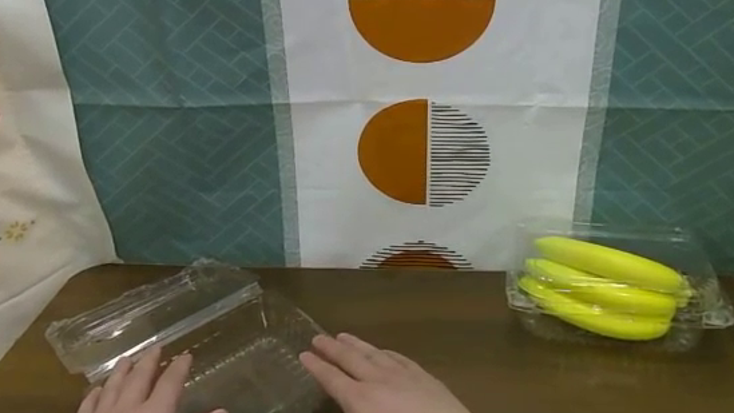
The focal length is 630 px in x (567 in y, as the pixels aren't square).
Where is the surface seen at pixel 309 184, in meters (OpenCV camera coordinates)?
(-0.069, -0.031, 0.760)

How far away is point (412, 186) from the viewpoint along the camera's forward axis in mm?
746

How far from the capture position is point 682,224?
2.389 ft

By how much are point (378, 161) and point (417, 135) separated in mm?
59

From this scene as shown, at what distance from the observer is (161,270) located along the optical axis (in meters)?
0.851

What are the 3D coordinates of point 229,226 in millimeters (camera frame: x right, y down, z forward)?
(-173, 26, 795)

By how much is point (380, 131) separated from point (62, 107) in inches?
14.28

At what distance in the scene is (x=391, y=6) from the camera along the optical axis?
2.102ft

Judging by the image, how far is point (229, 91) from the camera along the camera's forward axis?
2.264ft

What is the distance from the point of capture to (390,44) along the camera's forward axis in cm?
66.3

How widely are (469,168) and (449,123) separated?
0.065m

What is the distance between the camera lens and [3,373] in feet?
2.288

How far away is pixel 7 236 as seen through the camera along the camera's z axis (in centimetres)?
73.8

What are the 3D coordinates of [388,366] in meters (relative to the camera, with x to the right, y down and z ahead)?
(0.018, 0.146, 0.542)

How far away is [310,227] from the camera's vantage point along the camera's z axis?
0.792m

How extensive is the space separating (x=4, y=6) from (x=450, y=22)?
0.461m

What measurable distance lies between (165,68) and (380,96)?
0.239 metres

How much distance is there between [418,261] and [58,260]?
1.478 feet
